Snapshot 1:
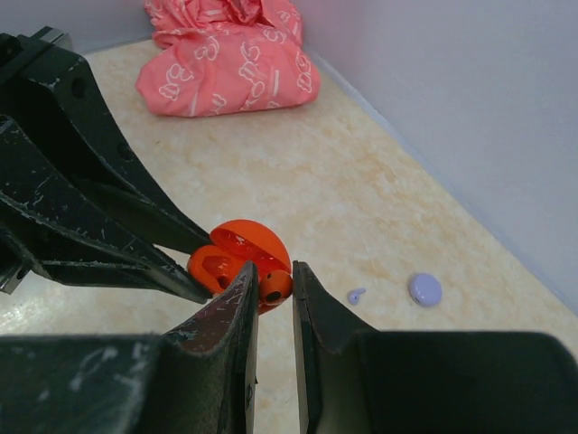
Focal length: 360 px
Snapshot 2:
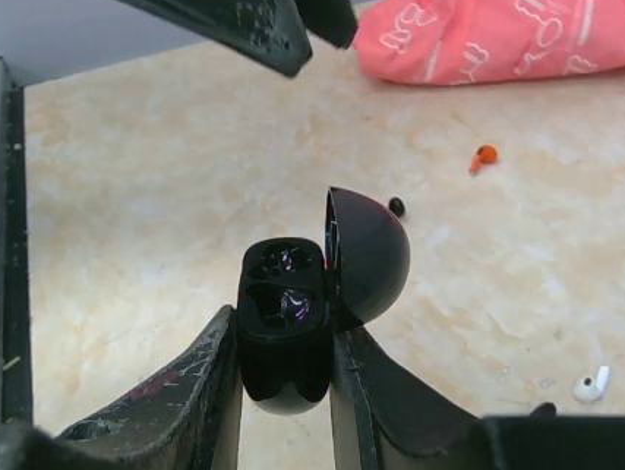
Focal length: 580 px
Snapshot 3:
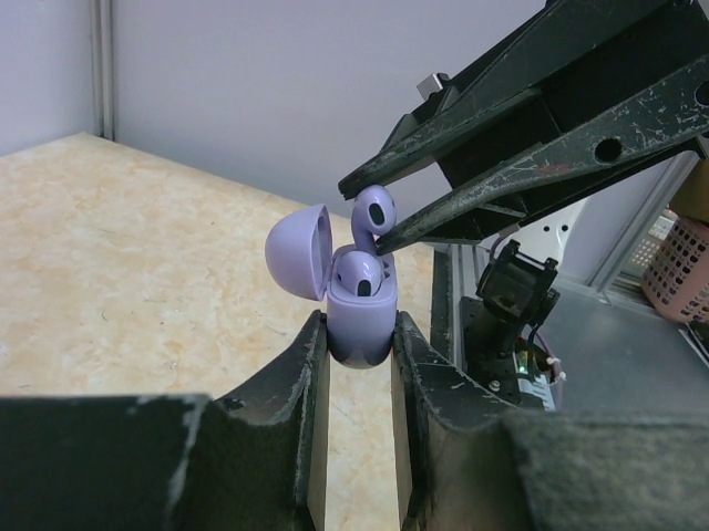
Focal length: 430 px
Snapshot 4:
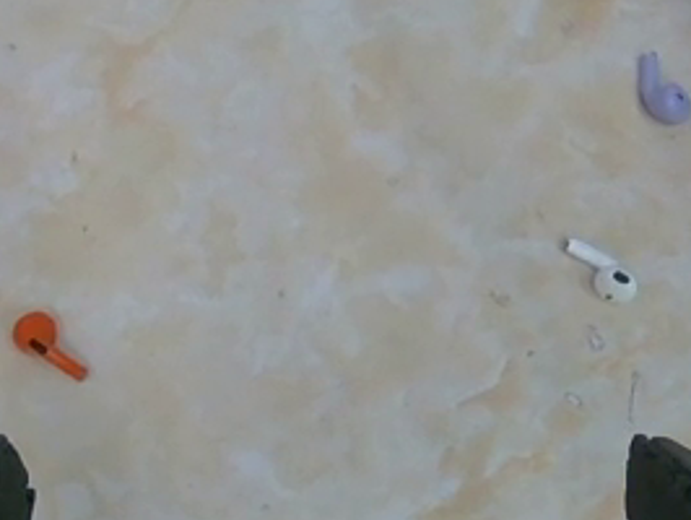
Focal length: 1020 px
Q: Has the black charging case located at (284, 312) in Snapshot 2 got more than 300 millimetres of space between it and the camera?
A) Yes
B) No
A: B
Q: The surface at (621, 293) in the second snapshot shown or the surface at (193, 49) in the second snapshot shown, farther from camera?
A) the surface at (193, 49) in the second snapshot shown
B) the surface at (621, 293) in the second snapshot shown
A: A
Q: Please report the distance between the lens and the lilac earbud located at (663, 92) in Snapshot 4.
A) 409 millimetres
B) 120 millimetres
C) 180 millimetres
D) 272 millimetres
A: A
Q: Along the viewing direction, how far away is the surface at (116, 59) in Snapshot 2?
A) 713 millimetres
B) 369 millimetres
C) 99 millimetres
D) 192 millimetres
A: A
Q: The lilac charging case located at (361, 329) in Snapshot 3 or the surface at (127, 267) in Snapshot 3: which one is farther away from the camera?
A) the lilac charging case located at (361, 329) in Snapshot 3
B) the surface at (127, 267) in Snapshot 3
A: B
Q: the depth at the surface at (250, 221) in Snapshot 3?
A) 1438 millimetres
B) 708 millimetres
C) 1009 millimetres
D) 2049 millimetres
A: B
